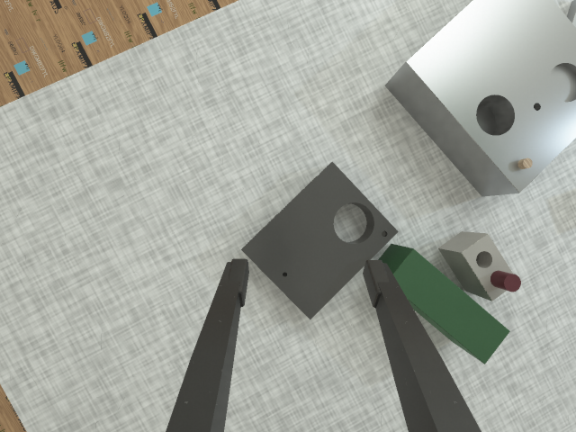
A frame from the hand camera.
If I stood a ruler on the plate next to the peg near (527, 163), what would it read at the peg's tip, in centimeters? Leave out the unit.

0.6

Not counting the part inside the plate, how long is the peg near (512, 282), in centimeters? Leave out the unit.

1.8

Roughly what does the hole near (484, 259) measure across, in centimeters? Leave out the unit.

2.0

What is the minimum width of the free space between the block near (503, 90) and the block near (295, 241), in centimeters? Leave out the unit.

12.3

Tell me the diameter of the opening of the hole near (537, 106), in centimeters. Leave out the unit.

0.9

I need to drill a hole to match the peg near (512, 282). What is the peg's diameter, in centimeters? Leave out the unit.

2.0

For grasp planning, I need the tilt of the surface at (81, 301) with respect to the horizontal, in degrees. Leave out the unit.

0

